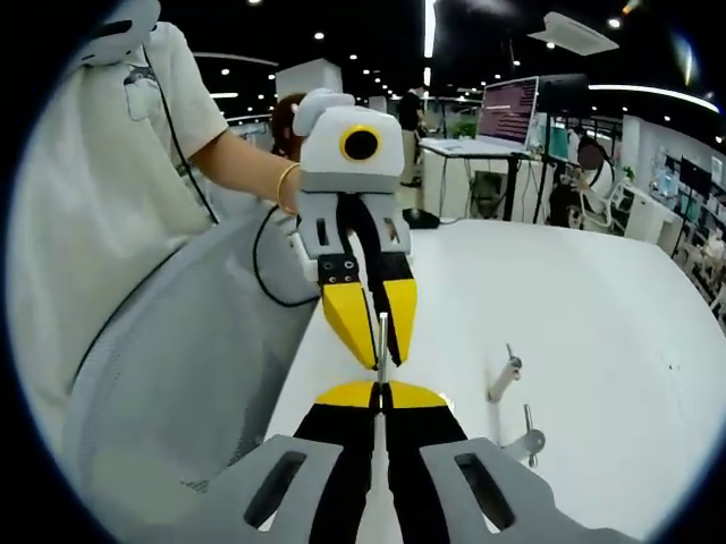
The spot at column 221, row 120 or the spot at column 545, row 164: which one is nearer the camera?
The spot at column 221, row 120.

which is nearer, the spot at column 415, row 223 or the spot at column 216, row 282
The spot at column 216, row 282.

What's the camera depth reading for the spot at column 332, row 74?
319 cm.

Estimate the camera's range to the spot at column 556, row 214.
174 cm.

